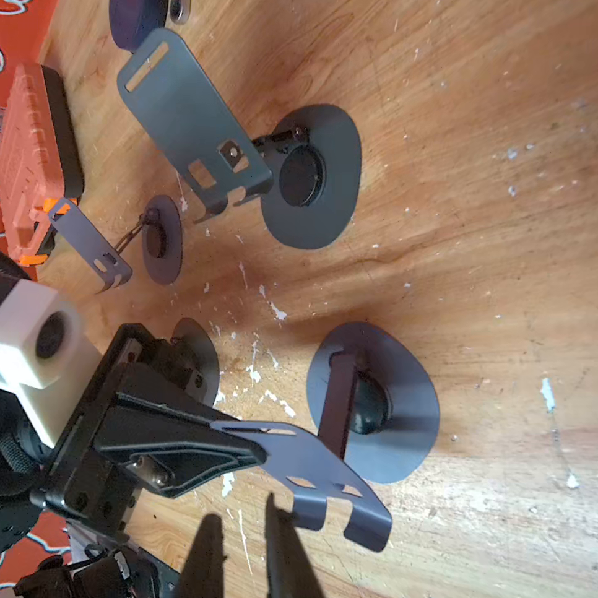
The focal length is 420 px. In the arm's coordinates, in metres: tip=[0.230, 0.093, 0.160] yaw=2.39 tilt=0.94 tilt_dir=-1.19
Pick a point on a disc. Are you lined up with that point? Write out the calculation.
Disc: pixel (311, 200)
Where the gripper would land if it went straight down: (503, 395)
Error right in the picture ~ -0.112 m
Error up in the picture ~ 0.089 m
Picture right, in the arm's axes = (cos(yaw), sin(yaw)) = (cos(2.39), sin(2.39)) = (-0.731, 0.683)
Picture up, in the arm's axes = (-sin(yaw), cos(yaw)) = (-0.683, -0.731)
Move = error right * picture right + error up * picture up = -0.112 * (-0.731, 0.683) + 0.089 * (-0.683, -0.731) = (0.021, -0.142) m
New position = tip + move = (0.230, 0.093) + (0.021, -0.142) = (0.251, -0.049) m
Length of the move = sqrt(0.021**2 + (-0.142)**2) = 0.144 m
Lined up (within 0.02 m)? 0.144 >= 0.02, so no
